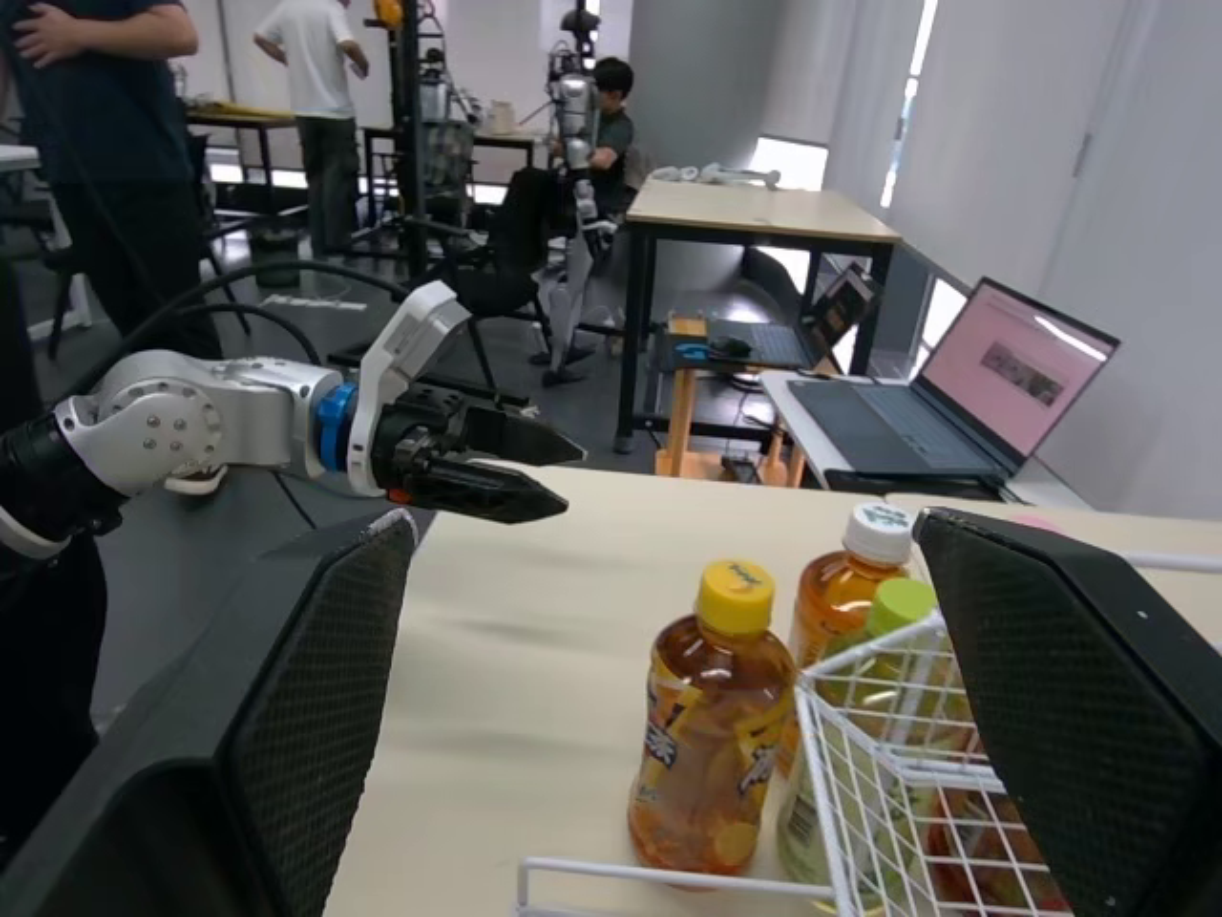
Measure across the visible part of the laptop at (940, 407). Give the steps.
True size ≈ 36.3 cm
Endpoints: (846, 459), (1091, 326)
Apparent size = √((1091 - 846)² + (459 - 326)²) = 279 px
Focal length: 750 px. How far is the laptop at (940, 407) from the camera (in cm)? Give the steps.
Distance from the camera = focal length · true size / apparent size = 750 · 36.3 / 279 = 97.6 cm
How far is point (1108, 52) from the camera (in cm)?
110.6
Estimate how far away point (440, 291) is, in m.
0.371
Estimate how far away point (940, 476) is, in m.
0.999
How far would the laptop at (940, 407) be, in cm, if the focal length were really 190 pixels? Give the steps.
Distance from the camera = focal length · true size / apparent size = 190 · 36.3 / 279 = 24.7 cm
